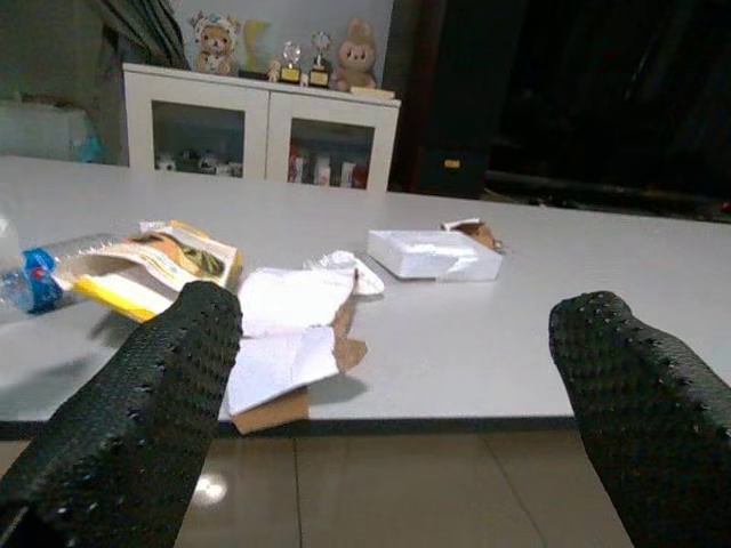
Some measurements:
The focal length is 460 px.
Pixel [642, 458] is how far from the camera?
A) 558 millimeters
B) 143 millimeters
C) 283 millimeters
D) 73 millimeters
D)
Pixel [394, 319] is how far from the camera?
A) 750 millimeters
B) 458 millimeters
B)
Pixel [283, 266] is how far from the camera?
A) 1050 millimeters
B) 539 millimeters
B)
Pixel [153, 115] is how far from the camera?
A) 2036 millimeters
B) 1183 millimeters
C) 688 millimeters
B)
